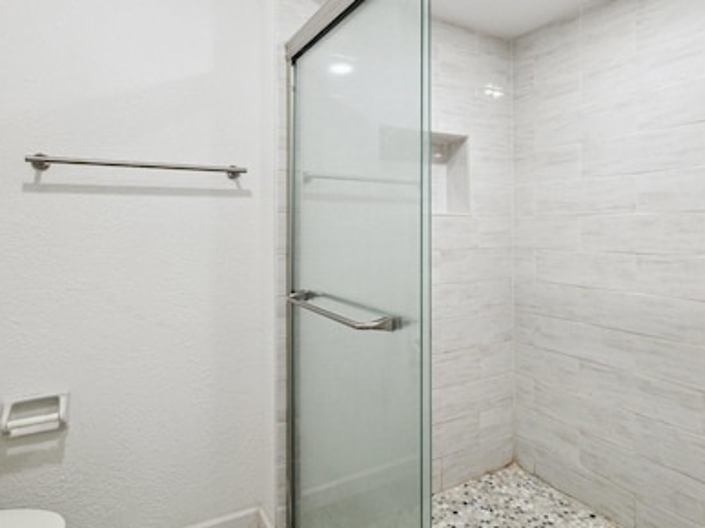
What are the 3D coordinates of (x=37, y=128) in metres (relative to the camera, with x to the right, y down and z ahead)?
(-0.97, -0.42, 1.34)

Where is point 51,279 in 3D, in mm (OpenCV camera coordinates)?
(-930, 39, 1395)

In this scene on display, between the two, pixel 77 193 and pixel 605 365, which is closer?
pixel 77 193

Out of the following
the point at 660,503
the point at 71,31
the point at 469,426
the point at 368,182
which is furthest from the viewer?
the point at 469,426

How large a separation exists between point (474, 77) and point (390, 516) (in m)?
1.87

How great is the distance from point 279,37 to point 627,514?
224cm

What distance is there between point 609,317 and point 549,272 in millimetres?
327

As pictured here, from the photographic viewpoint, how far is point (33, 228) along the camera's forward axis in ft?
4.47

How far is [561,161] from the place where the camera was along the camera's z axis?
1.96 meters

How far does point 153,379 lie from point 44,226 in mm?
604

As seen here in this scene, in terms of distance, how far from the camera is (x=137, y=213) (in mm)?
1490

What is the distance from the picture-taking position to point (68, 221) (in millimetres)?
1402

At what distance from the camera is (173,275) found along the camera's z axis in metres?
1.56

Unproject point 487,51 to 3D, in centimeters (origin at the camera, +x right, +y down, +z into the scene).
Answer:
(68, -107, 211)

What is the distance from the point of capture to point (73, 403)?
1.45 meters

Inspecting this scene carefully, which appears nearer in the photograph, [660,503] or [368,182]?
[368,182]

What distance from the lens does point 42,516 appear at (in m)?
1.24

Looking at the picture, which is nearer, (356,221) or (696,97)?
(356,221)

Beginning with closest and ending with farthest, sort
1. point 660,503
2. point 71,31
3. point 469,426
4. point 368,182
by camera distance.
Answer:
point 368,182, point 71,31, point 660,503, point 469,426

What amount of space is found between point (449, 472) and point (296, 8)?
2.05 m

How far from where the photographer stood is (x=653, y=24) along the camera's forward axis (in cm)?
160

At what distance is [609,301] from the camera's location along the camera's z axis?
1.81 metres

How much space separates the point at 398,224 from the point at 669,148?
1255mm
